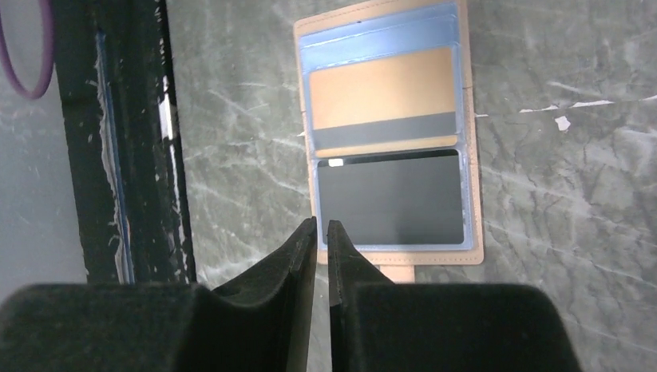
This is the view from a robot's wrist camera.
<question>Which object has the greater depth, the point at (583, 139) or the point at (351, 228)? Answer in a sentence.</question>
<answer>Comparing the point at (351, 228) and the point at (583, 139), the more distant object is the point at (351, 228).</answer>
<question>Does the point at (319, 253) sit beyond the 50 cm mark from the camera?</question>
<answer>No.</answer>
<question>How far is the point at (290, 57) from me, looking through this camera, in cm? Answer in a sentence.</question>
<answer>Measured from the camera, the point at (290, 57) is 23.0 cm away.</answer>
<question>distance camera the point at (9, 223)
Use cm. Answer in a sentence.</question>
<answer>The point at (9, 223) lies at roughly 35.5 cm from the camera.</answer>
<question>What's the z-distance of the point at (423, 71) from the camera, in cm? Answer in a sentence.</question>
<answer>The range from the camera to the point at (423, 71) is 19.7 cm.</answer>
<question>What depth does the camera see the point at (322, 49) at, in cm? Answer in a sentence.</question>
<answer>From the lens, the point at (322, 49) is about 21.4 cm away.</answer>
